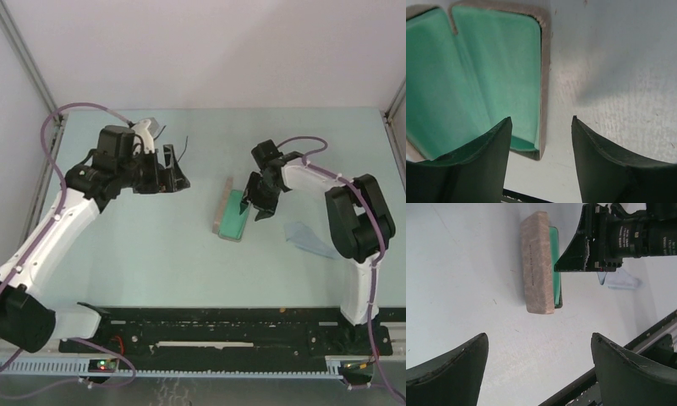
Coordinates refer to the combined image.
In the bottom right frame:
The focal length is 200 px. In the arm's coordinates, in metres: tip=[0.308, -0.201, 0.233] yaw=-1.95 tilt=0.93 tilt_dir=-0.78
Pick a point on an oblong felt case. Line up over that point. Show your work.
Oblong felt case: pixel (536, 267)
Spot straight below the gripper: (480, 318)
Error right in the image ≈ 0.076 m
Error up in the image ≈ 0.085 m
Image right, in the arm's axes = (cos(yaw), sin(yaw)) = (cos(-1.95), sin(-1.95)) = (-0.370, -0.929)
Image up, in the arm's axes = (-sin(yaw), cos(yaw)) = (0.929, -0.370)
Move = error right * image right + error up * image up = 0.076 * (-0.370, -0.929) + 0.085 * (0.929, -0.370) = (0.051, -0.102) m
Goal = tip + move = (0.308, -0.201) + (0.051, -0.102) = (0.359, -0.303) m
Distance to move = sqrt(0.051^2 + (-0.102)^2) = 0.114 m
Lined up before the move (within 0.02 m)? 0.114 >= 0.02, so no
